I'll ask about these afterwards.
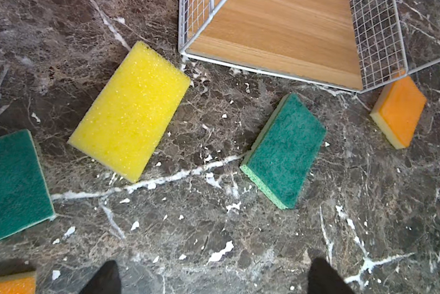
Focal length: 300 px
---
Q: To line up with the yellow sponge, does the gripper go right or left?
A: left
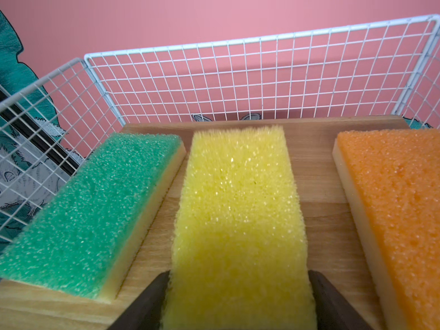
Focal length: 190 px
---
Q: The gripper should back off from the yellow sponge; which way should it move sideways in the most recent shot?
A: left
